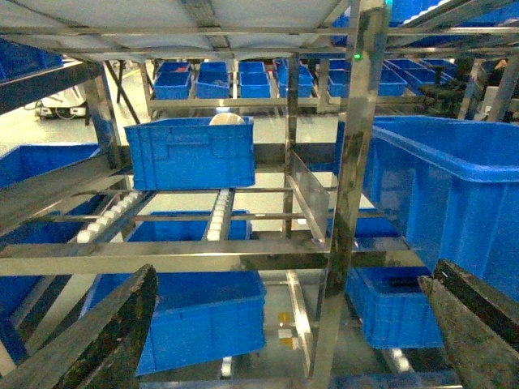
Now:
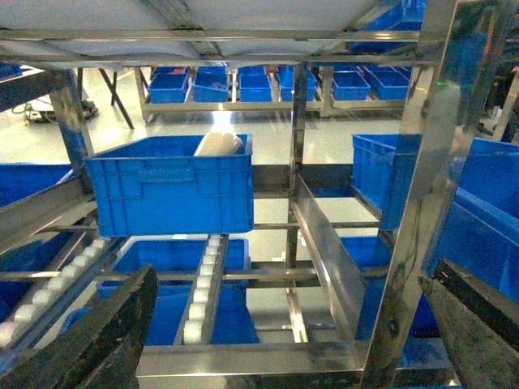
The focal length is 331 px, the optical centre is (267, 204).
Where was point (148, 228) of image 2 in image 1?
[172, 183]
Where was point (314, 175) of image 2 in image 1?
[305, 152]
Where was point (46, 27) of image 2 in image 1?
[114, 24]
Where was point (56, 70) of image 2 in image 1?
[92, 61]
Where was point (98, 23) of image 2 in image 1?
[150, 22]
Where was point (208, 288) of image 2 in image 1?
[221, 219]
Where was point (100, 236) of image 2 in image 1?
[135, 189]
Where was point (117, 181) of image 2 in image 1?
[149, 145]
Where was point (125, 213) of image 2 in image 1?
[154, 171]
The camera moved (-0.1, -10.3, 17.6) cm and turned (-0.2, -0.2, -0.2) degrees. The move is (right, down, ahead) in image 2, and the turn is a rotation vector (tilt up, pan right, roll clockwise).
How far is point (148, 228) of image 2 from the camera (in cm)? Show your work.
Same point in image 1: (172, 183)
Lens distortion: small
Corrected for the turn = (172, 183) rotated by (0.2, 0.2, 0.2) degrees = (173, 182)
Shift in y = 182 - 228 = -46 px
Pixels from centre = 182 - 204 = -22 px
Depth = (focal length * move down - pixels from centre * move ahead) / shift = (331 * (-10.3) - (-22) * 17.6) / (-46) = (-3409.3 - (-387.2)) / (-46) = -3022.1 / (-46) = 65.7 cm
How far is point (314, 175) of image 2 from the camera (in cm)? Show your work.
Same point in image 1: (305, 152)
Lens distortion: small
Corrected for the turn = (305, 152) rotated by (0.2, 0.2, 0.2) degrees = (306, 151)
Shift in y = 151 - 175 = -24 px
Pixels from centre = 151 - 204 = -53 px
Depth = (focal length * move down - pixels from centre * move ahead) / shift = (331 * (-10.3) - (-53) * 17.6) / (-24) = (-3409.3 - (-932.8)) / (-24) = -2476.5 / (-24) = 103.2 cm
